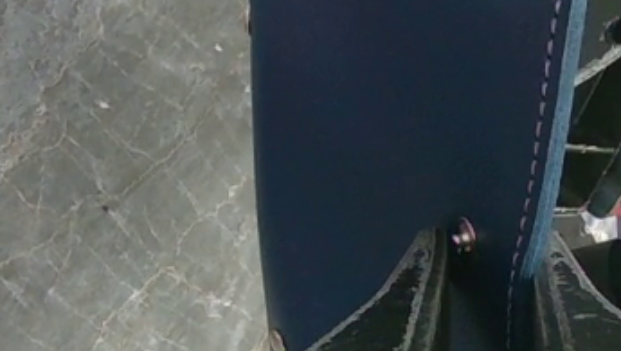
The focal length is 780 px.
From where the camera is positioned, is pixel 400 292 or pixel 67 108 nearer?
pixel 400 292

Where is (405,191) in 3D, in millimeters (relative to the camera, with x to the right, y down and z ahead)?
(18, 3, 148)

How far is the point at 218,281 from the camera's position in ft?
1.153

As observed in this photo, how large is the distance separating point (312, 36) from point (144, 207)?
19.4 centimetres

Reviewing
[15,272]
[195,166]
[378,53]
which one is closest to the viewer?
[378,53]

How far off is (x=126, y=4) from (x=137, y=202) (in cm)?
8.8

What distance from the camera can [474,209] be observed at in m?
0.136

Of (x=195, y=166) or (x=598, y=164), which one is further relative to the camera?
(x=195, y=166)

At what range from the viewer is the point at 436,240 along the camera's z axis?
0.432 feet

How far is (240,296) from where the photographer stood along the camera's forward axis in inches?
14.08

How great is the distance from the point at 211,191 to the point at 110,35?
0.077 metres

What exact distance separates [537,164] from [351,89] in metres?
0.044

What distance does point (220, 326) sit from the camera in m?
0.346

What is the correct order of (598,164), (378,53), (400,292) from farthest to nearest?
(598,164), (378,53), (400,292)

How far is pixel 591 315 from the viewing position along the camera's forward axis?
3.69 inches

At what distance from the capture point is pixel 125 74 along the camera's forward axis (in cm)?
34.8

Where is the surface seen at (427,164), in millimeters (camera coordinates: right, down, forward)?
(22, -2, 143)

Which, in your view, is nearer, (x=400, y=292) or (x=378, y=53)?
(x=400, y=292)

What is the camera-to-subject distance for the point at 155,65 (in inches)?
14.18

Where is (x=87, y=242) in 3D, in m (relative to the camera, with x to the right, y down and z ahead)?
(-0.079, 0.024, 0.315)

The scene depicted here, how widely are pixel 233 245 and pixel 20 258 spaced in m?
0.091

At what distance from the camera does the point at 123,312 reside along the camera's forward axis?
1.045 ft

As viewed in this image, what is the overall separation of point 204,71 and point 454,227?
25.6 cm
